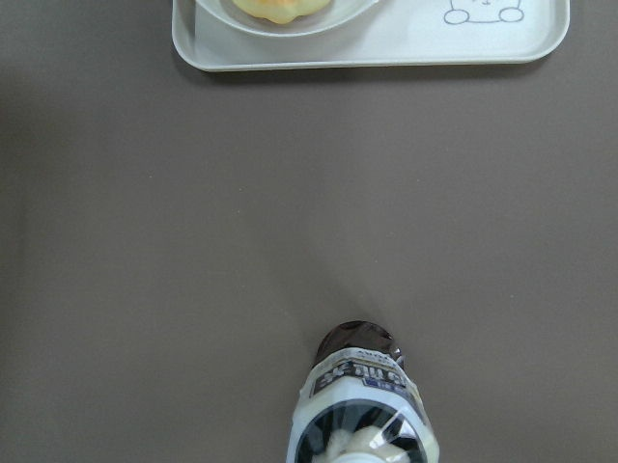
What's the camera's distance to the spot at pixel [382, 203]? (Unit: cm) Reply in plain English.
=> The spot at pixel [382, 203] sits 34.6 centimetres from the camera.
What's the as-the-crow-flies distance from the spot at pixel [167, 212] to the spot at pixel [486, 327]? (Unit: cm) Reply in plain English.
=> The distance from the spot at pixel [167, 212] to the spot at pixel [486, 327] is 26.5 centimetres.
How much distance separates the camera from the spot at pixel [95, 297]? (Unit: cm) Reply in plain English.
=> The estimated depth of the spot at pixel [95, 297] from the camera is 36.9 centimetres.
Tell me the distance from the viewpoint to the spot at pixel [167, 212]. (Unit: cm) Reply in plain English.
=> The camera is separated from the spot at pixel [167, 212] by 36.6 centimetres.
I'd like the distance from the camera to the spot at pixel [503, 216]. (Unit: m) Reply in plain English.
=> The estimated depth of the spot at pixel [503, 216] from the camera is 0.336 metres.
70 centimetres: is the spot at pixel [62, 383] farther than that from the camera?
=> Nope
